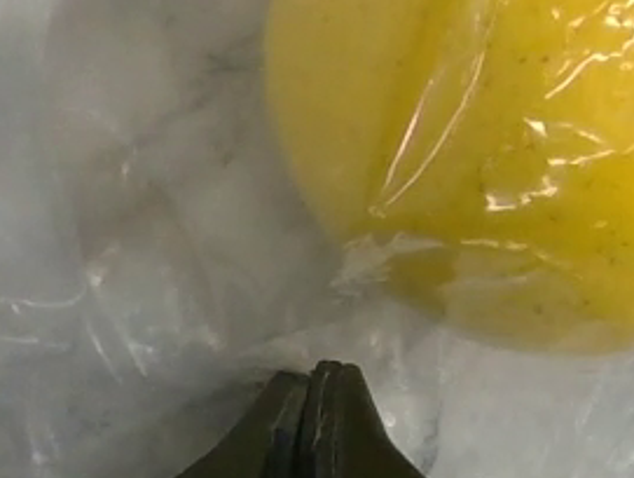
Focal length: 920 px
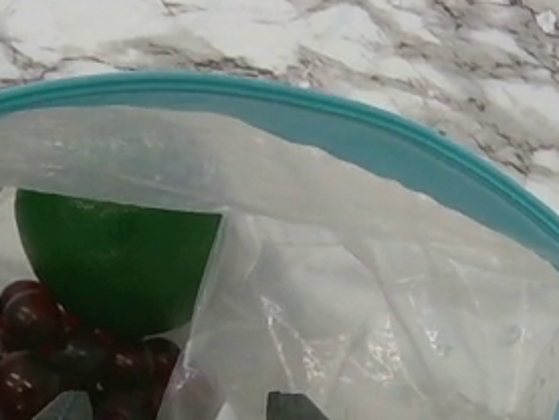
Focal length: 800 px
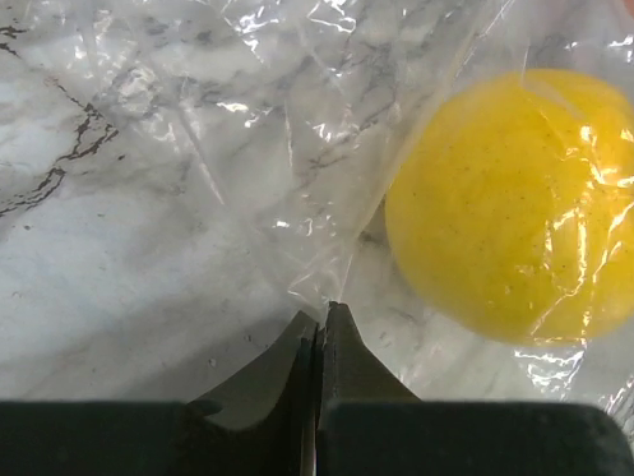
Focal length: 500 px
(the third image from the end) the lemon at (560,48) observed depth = 5 inches
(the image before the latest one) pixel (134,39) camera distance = 15 inches
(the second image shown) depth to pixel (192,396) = 10 inches
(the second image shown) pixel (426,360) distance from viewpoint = 11 inches
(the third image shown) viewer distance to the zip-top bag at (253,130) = 6 inches
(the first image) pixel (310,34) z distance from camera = 5 inches
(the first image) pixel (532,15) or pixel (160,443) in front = Pixel (532,15)
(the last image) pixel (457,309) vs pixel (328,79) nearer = Pixel (457,309)
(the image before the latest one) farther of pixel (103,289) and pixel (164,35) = Pixel (164,35)
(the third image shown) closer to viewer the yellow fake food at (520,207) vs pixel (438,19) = The yellow fake food at (520,207)
